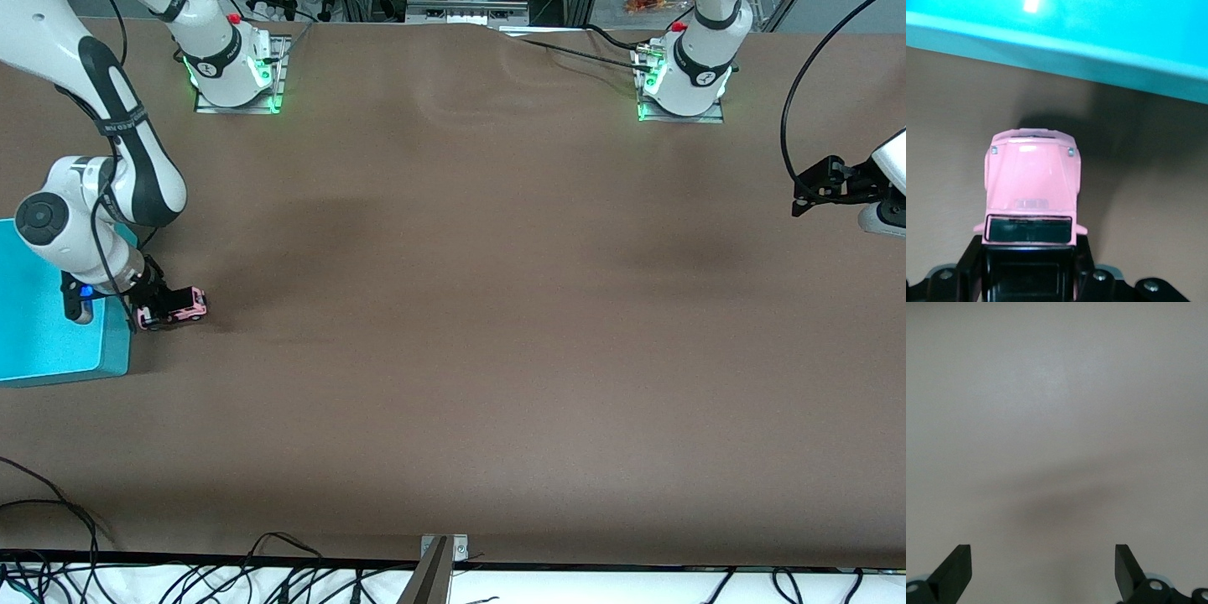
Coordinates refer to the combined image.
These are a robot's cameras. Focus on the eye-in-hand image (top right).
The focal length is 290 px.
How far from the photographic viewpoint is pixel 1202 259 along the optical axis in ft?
0.66

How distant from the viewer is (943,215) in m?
0.20

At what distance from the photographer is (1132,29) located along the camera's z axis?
0.19m

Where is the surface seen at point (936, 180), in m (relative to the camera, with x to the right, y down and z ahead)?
(-0.083, 0.020, 0.195)

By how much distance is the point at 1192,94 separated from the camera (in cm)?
15.1

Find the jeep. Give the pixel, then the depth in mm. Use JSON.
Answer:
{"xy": [1032, 183], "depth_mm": 143}

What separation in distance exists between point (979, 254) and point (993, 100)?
99 mm

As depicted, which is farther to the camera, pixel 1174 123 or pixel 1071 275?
pixel 1174 123

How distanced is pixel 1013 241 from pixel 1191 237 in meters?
0.13

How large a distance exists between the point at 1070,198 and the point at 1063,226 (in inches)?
0.54

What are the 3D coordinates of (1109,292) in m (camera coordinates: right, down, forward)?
(0.019, 0.052, 0.106)

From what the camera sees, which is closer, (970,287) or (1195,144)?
(970,287)

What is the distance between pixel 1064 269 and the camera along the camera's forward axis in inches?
5.33

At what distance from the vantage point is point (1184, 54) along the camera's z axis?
188mm

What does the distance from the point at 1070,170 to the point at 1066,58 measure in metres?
0.06

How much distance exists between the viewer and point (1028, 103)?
0.625 ft

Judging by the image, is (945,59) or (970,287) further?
(945,59)

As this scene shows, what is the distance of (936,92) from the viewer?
7.45 inches
